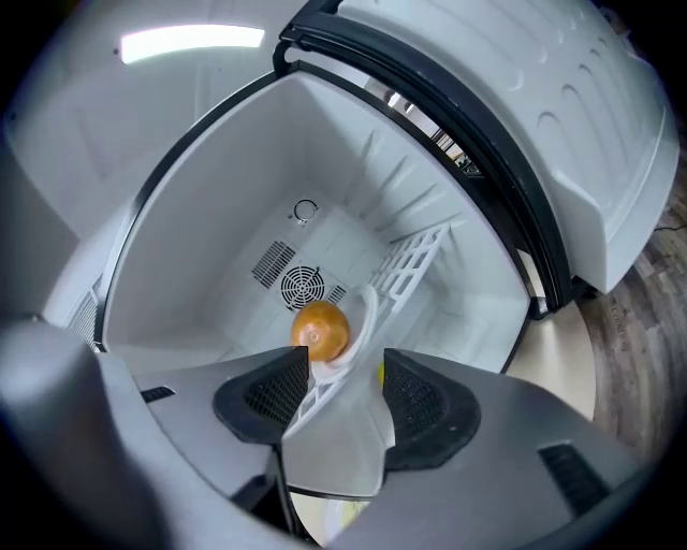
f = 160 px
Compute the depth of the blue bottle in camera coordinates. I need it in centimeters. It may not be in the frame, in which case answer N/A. N/A
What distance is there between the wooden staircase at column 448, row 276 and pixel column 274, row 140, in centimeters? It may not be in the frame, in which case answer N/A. N/A
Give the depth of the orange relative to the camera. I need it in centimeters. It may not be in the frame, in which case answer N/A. around 15.9 cm
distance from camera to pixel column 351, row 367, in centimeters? around 14.7 cm
